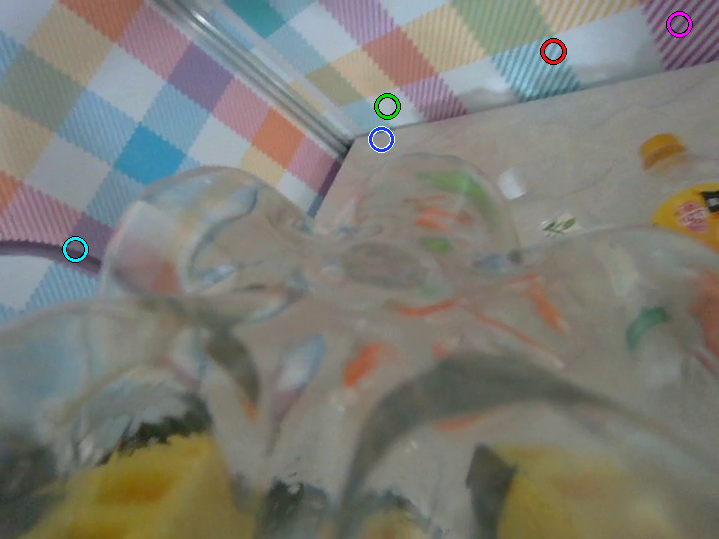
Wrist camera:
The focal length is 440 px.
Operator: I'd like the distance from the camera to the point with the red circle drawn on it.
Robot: 50.3cm
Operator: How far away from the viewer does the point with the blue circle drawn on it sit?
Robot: 82.2cm
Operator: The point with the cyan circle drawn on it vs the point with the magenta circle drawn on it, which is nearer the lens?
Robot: the point with the magenta circle drawn on it
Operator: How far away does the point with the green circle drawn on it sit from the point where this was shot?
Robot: 75.7cm
